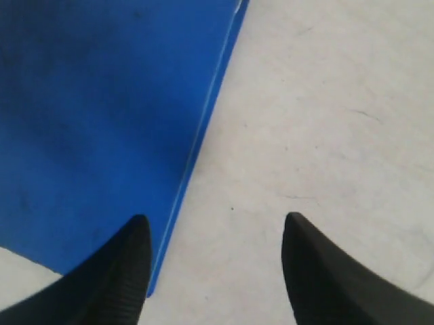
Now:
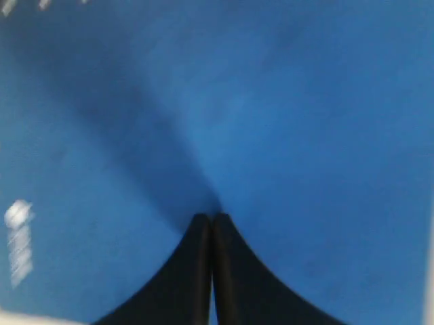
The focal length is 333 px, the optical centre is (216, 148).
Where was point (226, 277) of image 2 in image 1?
on the gripper
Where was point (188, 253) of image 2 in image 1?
on the gripper
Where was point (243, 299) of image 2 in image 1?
on the gripper
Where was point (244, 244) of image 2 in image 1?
on the gripper
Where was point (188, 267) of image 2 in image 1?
on the gripper
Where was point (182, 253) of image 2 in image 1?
on the gripper
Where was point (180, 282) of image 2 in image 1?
on the gripper
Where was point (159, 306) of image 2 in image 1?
on the gripper
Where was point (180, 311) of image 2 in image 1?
on the gripper
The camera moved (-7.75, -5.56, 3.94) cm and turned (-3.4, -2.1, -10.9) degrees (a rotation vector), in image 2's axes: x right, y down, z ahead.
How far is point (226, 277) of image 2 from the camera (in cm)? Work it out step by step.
In image 1: it moves with the camera, so can't triangulate
Depth ≈ 7.9 cm
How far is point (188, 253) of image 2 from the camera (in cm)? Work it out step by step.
In image 1: it moves with the camera, so can't triangulate
Depth ≈ 8.9 cm
